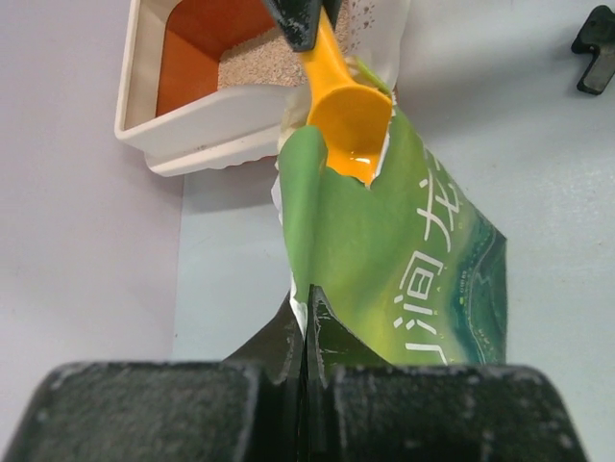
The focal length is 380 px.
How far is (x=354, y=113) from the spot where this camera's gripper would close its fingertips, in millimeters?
103

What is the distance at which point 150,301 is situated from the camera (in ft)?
1.916

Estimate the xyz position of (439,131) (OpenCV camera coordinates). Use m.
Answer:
(0.143, -0.114, 0.416)

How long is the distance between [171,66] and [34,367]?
0.449 m

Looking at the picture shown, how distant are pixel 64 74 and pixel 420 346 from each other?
57.1 cm

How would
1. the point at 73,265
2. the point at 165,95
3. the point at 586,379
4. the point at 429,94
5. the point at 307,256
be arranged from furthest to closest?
the point at 165,95
the point at 73,265
the point at 429,94
the point at 586,379
the point at 307,256

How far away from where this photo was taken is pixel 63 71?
0.505 metres

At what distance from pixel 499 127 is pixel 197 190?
0.463 meters

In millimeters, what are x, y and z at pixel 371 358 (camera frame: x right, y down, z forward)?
(13, 26, 79)

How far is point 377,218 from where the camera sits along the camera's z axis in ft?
0.571

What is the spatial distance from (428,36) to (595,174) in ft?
0.793

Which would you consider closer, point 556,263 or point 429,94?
point 556,263

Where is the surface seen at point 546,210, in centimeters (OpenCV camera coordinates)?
(22.0, -2.2, 34.7)

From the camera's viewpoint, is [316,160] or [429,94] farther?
[429,94]

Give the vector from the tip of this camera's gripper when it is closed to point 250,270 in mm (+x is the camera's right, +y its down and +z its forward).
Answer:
(-85, 35, 391)

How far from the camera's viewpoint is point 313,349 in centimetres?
8.1

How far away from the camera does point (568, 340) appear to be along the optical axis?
0.323 meters

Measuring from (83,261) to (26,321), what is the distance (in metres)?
0.097

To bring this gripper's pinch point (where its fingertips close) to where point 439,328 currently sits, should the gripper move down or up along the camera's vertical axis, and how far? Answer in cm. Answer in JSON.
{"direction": "down", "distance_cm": 3.6}

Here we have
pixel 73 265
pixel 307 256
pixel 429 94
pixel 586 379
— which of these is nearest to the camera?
pixel 307 256

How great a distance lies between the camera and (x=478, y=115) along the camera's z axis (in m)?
0.395

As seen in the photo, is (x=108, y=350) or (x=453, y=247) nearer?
(x=453, y=247)

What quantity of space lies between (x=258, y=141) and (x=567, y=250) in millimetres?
321

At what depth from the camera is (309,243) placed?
129 mm

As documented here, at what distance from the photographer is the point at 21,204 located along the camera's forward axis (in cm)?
45.0

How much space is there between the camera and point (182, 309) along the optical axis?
608 millimetres

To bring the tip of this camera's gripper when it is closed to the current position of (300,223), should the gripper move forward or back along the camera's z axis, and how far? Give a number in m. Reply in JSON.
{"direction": "back", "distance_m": 0.023}
